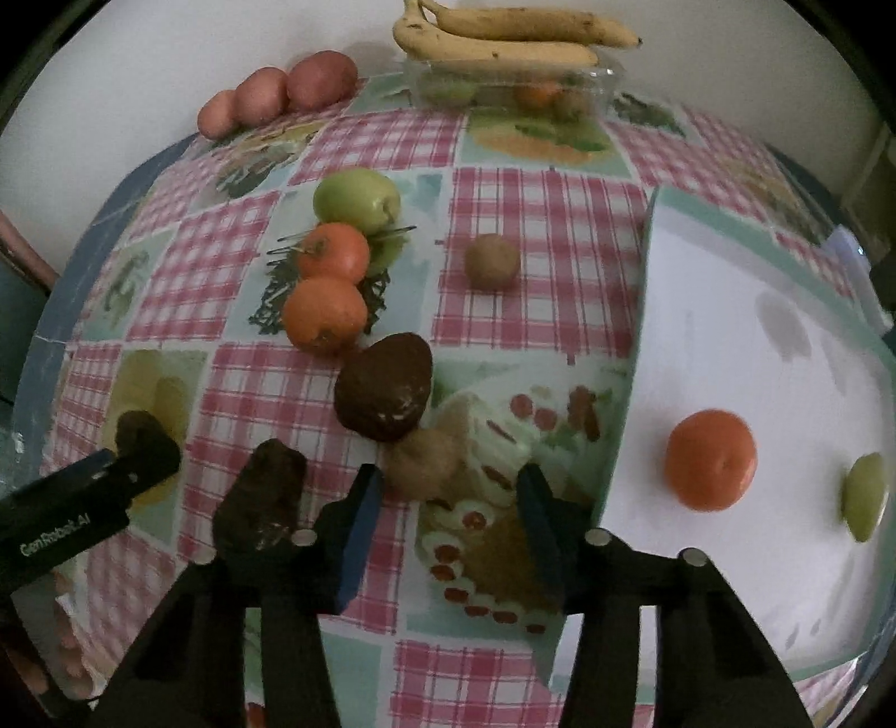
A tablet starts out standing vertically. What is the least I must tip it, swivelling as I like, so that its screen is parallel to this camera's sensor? 67°
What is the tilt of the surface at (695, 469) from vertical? 41°
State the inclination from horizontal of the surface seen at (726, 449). 16°
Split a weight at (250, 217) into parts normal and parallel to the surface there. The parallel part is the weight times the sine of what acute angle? 0°
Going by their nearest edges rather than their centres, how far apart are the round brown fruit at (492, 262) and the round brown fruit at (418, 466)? 6.9 cm
